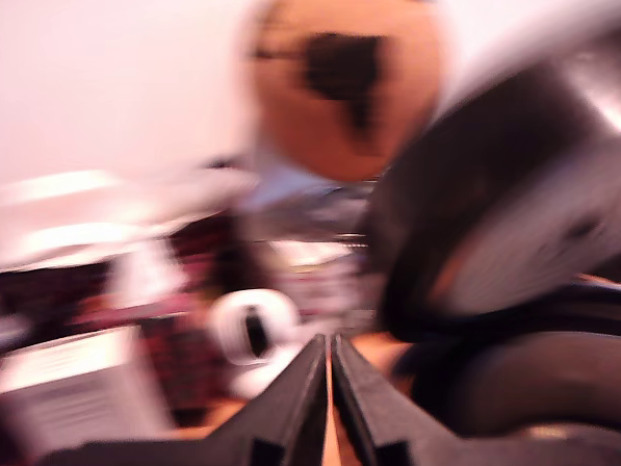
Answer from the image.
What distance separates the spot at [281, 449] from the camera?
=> 0.072 m.
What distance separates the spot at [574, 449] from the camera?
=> 0.055 m.
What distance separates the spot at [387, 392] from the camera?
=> 0.095 m.
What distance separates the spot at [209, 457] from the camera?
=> 0.055 m.
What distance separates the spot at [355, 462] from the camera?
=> 0.093 m.
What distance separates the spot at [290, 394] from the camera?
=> 0.095 m.
